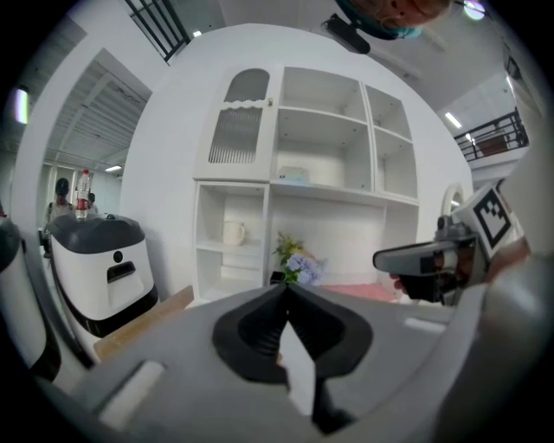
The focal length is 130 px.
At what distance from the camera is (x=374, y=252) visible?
26.96 inches

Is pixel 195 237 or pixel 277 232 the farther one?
pixel 277 232

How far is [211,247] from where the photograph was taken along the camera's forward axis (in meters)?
0.45

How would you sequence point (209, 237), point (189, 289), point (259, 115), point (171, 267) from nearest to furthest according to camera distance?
point (259, 115), point (209, 237), point (189, 289), point (171, 267)

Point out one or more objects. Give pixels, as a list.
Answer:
- red-labelled bottle (83, 191)

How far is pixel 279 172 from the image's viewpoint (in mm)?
549

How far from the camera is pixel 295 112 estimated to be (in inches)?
17.01

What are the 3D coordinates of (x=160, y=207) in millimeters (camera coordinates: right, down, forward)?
(-783, -91, 679)

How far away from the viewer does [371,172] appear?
0.44 meters

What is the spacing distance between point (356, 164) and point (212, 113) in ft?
2.22

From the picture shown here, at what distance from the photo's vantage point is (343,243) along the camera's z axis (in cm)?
68.6

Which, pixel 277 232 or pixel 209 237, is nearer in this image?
pixel 209 237

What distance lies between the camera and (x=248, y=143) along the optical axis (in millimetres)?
421

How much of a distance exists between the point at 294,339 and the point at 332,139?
0.88 metres

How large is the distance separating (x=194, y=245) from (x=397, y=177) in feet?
3.38

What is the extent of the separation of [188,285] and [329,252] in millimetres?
913

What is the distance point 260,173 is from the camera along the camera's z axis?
422mm

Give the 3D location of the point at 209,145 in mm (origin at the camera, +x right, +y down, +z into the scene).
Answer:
(-270, -287, 421)
